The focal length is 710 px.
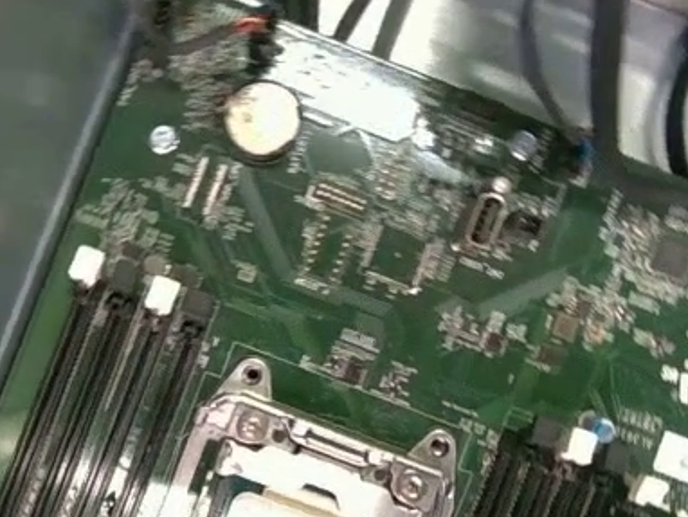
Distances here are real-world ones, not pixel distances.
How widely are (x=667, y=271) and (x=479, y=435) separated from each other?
73mm

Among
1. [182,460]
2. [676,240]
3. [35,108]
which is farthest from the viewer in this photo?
[676,240]

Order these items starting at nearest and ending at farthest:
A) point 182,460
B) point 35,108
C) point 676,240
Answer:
point 35,108 < point 182,460 < point 676,240

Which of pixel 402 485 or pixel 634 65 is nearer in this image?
pixel 402 485

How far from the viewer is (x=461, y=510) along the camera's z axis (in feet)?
0.67

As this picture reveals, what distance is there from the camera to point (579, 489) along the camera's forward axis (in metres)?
0.20

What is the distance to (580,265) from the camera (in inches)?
8.37

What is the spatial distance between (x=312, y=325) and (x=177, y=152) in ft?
0.20

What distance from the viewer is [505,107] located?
0.21 meters

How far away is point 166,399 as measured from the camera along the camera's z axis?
192 mm

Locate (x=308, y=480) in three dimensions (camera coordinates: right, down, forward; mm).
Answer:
(-10, 60, 191)

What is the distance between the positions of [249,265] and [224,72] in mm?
55

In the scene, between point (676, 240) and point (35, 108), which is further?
point (676, 240)

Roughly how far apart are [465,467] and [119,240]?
0.12 m

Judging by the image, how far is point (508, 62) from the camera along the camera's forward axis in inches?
9.00

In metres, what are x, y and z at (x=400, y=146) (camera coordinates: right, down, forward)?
(0.016, -0.032, 0.208)

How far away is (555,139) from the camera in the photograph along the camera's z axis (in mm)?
214

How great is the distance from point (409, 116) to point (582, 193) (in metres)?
0.06

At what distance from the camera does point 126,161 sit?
0.649 feet

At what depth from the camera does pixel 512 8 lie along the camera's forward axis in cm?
23.0

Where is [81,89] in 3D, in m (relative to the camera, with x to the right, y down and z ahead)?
(-0.066, -0.043, 0.177)

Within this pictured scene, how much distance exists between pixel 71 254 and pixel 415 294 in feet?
0.32
